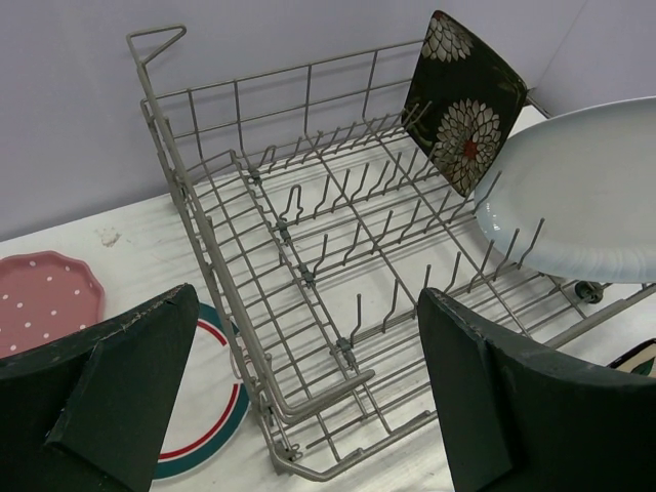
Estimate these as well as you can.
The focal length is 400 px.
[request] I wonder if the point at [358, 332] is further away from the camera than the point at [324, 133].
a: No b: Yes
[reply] a
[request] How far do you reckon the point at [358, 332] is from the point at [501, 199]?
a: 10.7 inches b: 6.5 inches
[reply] a
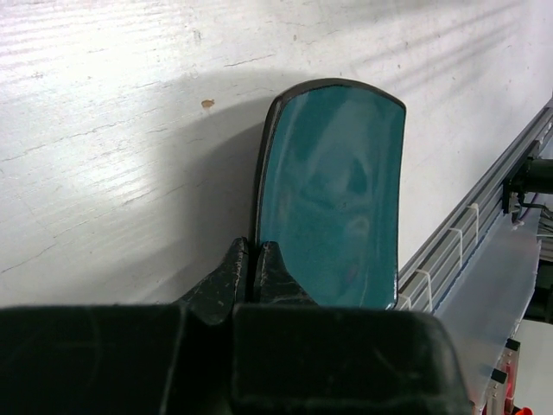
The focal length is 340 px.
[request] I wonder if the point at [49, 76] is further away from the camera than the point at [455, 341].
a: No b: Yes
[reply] a
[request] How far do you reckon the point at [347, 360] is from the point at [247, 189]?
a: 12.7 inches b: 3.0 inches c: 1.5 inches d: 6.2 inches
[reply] d
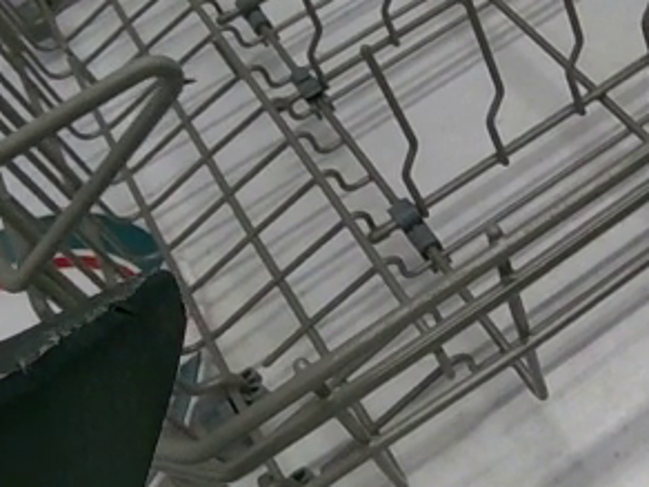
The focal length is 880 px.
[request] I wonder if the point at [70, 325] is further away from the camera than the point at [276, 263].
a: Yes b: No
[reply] b
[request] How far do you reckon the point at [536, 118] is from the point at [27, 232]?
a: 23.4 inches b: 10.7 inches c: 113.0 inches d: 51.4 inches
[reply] b
